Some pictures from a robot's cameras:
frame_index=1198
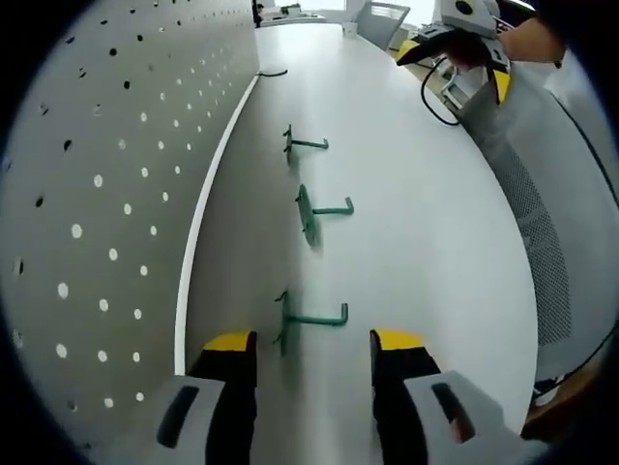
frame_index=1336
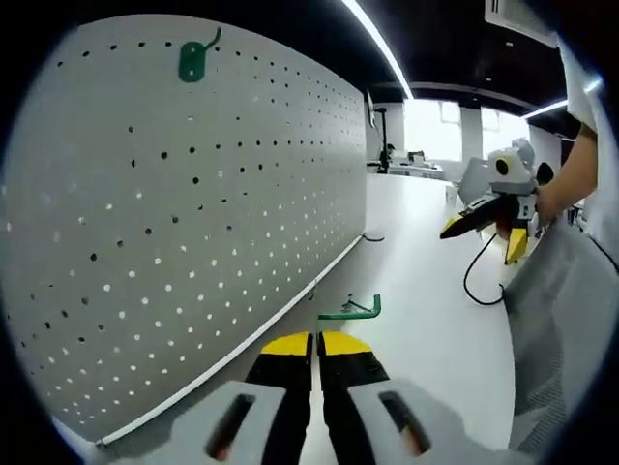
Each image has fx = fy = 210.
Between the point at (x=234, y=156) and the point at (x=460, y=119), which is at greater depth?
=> The more distant is the point at (x=460, y=119).
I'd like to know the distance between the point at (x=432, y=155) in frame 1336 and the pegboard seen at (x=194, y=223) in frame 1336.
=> About 564.1 centimetres.
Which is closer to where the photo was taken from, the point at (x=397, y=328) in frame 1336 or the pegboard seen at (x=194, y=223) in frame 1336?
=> The pegboard seen at (x=194, y=223) in frame 1336 is closer.
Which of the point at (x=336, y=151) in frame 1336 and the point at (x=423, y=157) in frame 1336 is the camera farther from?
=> Farther: the point at (x=423, y=157) in frame 1336
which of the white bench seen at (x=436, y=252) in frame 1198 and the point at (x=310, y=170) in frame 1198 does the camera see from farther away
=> The point at (x=310, y=170) in frame 1198 is further.
